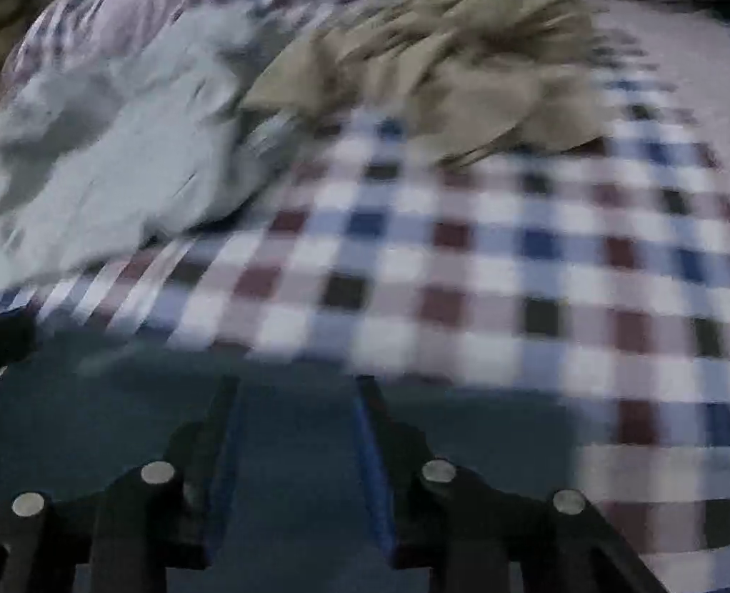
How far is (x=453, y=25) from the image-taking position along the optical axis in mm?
248

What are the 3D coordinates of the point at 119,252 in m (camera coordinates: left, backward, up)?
(0.147, -0.236, 0.026)

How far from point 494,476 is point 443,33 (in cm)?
25.0

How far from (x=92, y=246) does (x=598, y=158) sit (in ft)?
1.05

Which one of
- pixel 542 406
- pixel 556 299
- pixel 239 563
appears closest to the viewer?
pixel 239 563

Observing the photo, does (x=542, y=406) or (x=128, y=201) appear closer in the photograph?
(x=542, y=406)

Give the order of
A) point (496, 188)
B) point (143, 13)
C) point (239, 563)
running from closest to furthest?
point (239, 563), point (496, 188), point (143, 13)

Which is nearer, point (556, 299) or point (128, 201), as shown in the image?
point (556, 299)

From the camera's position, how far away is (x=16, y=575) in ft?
0.14

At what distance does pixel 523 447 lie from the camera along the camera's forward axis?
13.5cm

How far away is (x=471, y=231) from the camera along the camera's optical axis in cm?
20.9

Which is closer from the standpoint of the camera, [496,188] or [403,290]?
[403,290]

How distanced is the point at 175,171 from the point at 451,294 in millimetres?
179

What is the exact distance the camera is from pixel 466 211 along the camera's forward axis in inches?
8.57

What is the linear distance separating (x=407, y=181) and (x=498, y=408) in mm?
136

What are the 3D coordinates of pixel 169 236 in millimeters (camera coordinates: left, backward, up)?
(112, -236, 34)

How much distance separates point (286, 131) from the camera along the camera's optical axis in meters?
0.28

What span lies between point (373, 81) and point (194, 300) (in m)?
0.17

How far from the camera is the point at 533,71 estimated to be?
26.2 centimetres

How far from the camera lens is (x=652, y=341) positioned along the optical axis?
0.16 m

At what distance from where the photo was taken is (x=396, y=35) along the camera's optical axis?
0.25 metres

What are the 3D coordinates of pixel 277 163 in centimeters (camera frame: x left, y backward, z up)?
(5.3, -25.9, 8.2)

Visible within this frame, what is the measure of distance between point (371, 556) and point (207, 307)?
13.5cm
